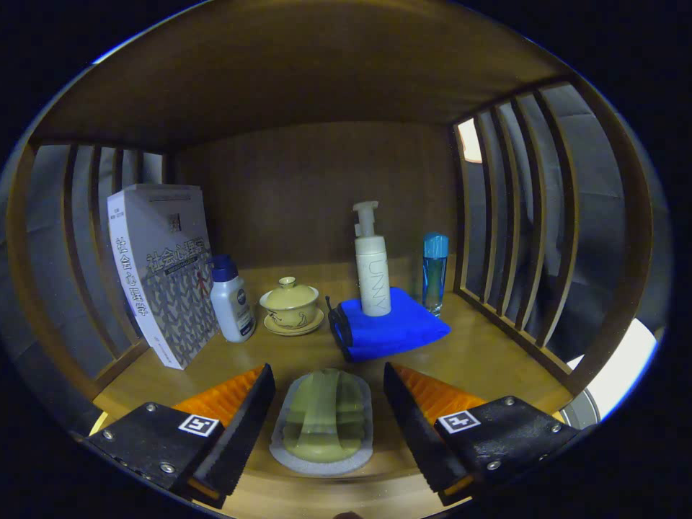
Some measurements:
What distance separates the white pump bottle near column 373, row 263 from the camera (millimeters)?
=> It's roughly 330 millimeters from the lens.
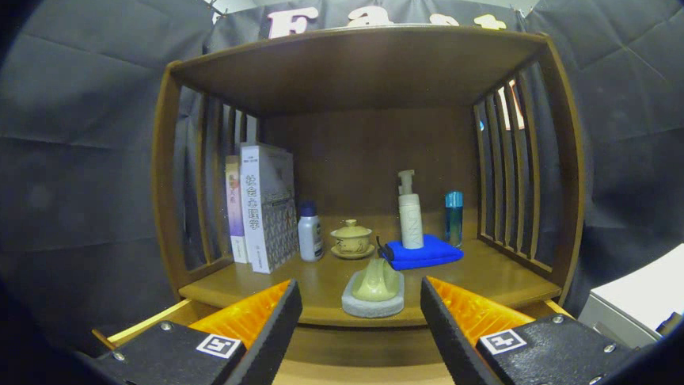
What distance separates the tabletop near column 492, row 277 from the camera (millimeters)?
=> It's roughly 339 millimeters from the lens.
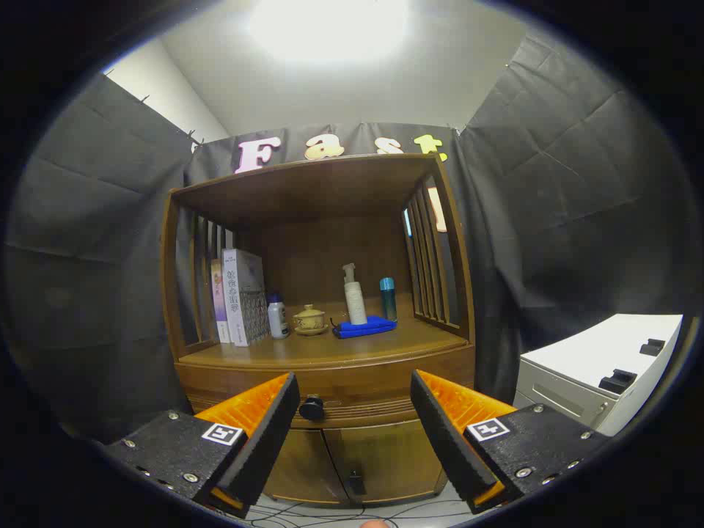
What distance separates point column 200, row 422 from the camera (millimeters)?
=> It's roughly 61 millimeters from the lens.
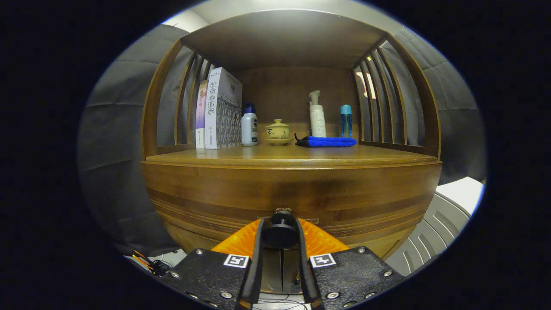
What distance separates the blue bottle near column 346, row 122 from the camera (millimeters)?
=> It's roughly 389 millimeters from the lens.
